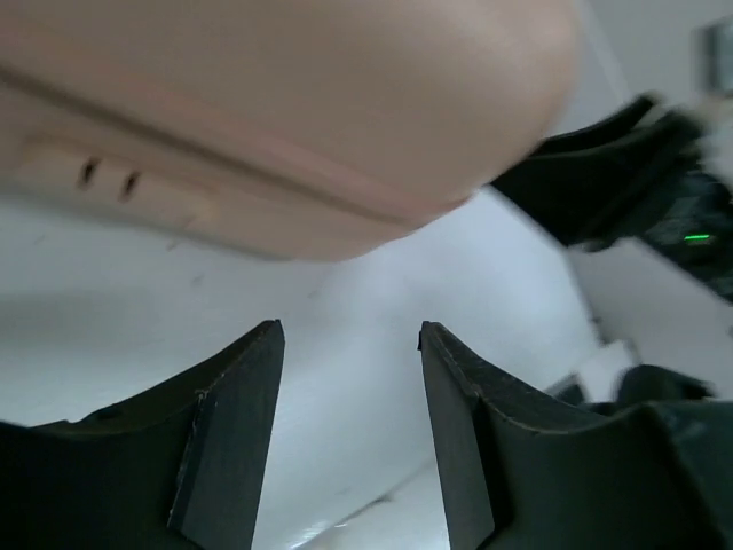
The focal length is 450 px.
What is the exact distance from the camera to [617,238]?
0.916 ft

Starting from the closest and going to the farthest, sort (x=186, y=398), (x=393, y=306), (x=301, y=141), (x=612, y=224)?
(x=186, y=398) → (x=301, y=141) → (x=612, y=224) → (x=393, y=306)

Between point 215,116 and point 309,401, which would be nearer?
point 215,116

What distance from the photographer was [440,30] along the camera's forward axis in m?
0.18

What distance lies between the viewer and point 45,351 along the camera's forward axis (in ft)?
0.76

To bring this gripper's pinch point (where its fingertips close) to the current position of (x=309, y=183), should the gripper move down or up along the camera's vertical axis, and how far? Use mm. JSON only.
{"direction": "up", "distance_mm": 64}

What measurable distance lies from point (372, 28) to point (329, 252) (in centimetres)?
16.3

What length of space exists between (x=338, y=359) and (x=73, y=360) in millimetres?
174

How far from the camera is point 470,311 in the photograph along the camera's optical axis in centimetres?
46.5

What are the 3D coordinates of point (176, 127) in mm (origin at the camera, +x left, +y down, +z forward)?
(78, -62, 185)

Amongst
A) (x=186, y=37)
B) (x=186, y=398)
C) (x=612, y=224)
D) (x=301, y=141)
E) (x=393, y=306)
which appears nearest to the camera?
(x=186, y=398)

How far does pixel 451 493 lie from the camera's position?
10.1cm

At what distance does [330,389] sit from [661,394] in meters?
0.29

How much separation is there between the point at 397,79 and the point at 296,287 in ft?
0.63

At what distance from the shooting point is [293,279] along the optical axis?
0.34 meters

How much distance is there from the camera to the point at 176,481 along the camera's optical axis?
68 millimetres

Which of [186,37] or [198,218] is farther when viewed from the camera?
[198,218]

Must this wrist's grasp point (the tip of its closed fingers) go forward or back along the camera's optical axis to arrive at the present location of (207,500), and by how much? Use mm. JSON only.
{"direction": "back", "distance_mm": 69}

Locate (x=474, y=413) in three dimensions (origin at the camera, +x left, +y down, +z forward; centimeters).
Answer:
(-2.0, 2.4, 7.9)

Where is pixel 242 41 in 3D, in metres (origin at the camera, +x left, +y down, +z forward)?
(0.045, -0.086, 0.162)

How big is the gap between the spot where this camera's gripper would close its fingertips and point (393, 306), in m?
0.25

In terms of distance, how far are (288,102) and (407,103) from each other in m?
0.05

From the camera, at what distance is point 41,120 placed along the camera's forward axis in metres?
0.17

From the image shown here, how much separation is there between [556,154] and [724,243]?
0.387 ft

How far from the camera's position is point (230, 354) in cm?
10.9

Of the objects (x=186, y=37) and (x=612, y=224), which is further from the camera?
(x=612, y=224)

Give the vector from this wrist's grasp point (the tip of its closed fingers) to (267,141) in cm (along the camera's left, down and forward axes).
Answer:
(3.8, -7.7, 5.1)
